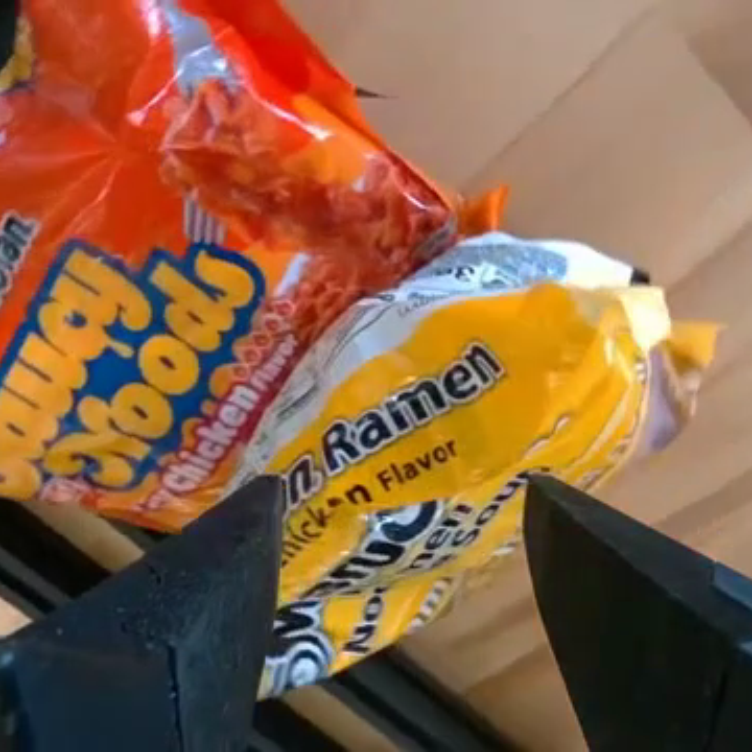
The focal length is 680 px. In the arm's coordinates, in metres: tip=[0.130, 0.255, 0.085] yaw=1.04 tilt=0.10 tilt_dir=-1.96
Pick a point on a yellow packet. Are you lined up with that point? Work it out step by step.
Yellow packet: at (477, 452)
Where the gripper would land: (402, 456)
Offset right in the image ~ 0.013 m
Offset up in the image ~ 0.002 m
Image right, in the arm's axes = (cos(yaw), sin(yaw)) = (cos(1.04), sin(1.04)) = (0.506, 0.862)
Image up, in the arm's axes = (-sin(yaw), cos(yaw)) = (-0.862, 0.506)
Move = offset right * image right + offset up * image up = 0.013 * (0.506, 0.862) + 0.002 * (-0.862, 0.506) = (0.005, 0.012) m
Goal = tip + move = (0.130, 0.255) + (0.005, 0.012) = (0.135, 0.267) m
Distance to move = sqrt(0.005**2 + 0.012**2) = 0.013 m
Lined up (within 0.02 m)? 0.013 < 0.02, so yes
